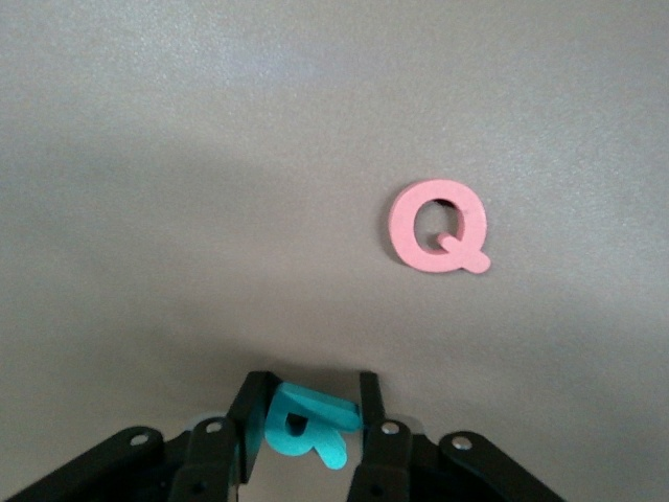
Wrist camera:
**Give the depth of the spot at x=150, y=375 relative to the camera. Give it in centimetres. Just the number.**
15.6

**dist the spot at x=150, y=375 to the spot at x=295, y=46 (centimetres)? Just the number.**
13.2

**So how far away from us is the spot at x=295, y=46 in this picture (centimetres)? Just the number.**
13.4

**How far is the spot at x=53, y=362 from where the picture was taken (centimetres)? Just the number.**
15.5

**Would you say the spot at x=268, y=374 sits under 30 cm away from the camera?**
Yes.

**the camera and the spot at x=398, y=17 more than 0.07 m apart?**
Yes.

